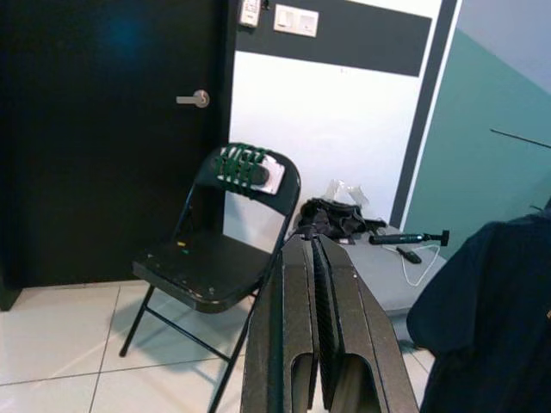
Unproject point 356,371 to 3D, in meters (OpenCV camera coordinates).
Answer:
(0.015, 0.033, 0.066)

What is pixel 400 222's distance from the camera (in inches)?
62.43

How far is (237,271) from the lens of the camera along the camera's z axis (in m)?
1.023

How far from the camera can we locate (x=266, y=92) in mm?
1253

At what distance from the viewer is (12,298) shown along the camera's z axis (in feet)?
4.101

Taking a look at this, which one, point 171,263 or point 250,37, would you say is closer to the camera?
point 171,263

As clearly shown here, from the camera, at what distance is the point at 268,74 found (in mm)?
1234

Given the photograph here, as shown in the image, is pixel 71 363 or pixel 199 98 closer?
pixel 71 363

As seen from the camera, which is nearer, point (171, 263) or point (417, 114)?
point (171, 263)

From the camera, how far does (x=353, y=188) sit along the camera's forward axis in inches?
53.53

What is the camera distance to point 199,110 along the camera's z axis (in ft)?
4.402

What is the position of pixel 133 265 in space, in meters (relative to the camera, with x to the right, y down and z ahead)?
(-0.419, 0.196, 1.004)

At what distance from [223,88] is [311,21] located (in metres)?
0.385

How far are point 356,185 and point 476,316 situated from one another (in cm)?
86.1

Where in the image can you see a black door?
[102,129]

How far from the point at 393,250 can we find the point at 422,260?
0.343 feet

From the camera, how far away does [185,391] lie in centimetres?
102.2
